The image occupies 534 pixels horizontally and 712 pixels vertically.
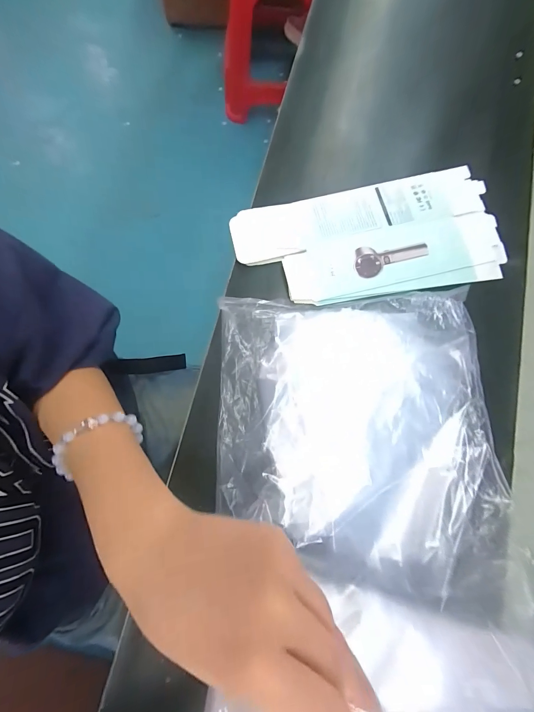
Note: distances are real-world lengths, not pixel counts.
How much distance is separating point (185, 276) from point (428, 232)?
58.61 inches

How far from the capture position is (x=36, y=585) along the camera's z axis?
1.047ft

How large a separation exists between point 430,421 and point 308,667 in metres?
0.222

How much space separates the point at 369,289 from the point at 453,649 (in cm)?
29.6

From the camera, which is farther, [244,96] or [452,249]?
[244,96]

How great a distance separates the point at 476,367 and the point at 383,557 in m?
0.195

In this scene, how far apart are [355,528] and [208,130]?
1474mm

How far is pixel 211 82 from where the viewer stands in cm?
119.7

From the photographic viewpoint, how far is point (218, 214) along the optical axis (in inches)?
57.93

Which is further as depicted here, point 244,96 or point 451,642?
point 244,96

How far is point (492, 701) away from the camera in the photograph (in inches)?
7.86

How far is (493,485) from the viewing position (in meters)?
0.263

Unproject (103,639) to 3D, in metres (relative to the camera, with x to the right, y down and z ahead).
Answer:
(-0.213, 0.369, 0.402)

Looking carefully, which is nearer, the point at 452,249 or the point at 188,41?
the point at 452,249

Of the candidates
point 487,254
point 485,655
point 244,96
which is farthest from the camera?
point 244,96

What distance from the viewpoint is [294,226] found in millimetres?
331

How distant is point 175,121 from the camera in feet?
4.106

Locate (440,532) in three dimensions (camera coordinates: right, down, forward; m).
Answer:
(0.145, 0.147, 0.258)

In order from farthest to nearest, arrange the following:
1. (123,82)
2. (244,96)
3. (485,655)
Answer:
(123,82)
(244,96)
(485,655)

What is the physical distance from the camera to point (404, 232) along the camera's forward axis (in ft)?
1.073

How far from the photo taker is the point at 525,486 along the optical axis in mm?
288

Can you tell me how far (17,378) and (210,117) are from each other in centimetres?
139.7

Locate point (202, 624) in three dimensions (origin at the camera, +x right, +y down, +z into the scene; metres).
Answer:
(-0.028, 0.116, 0.133)
